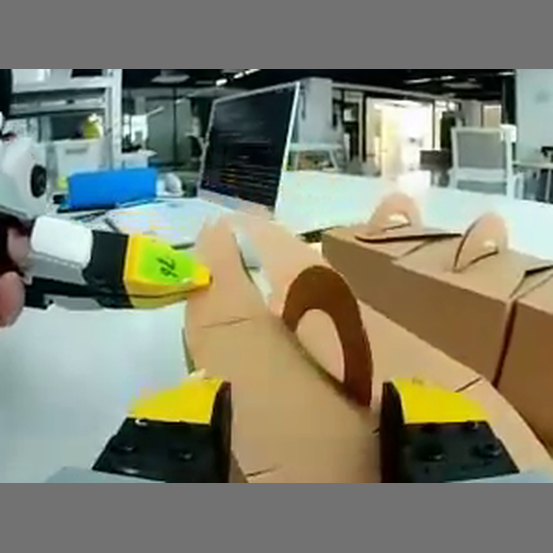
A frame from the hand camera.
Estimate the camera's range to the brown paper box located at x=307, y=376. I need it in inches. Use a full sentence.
Judging by eye, the brown paper box located at x=307, y=376 is 5 in from the camera.
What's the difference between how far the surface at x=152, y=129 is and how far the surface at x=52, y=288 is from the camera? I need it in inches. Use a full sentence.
The surface at x=152, y=129 is more remote from the camera than the surface at x=52, y=288 by 193 in.
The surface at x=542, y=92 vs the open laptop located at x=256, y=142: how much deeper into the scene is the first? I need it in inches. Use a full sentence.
From the viewpoint, the surface at x=542, y=92 is farther than the open laptop located at x=256, y=142 by approximately 112 in.
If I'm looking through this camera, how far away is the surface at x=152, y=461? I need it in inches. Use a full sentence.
The surface at x=152, y=461 sits 3 in from the camera.
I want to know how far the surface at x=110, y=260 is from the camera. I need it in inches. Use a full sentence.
The z-distance from the camera to the surface at x=110, y=260 is 7 in.
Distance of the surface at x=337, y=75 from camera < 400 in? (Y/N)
Y
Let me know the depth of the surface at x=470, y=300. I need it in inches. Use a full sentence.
The distance between the lens and the surface at x=470, y=300 is 8 in.
